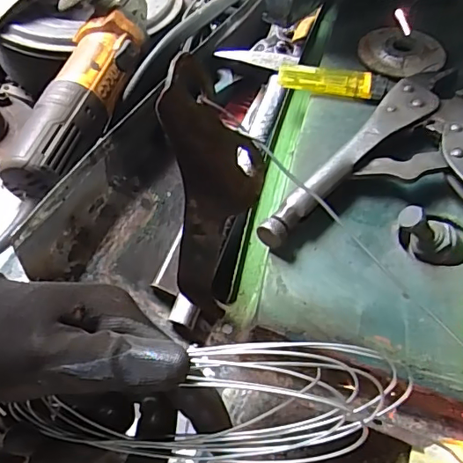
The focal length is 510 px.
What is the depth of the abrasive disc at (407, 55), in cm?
40.7
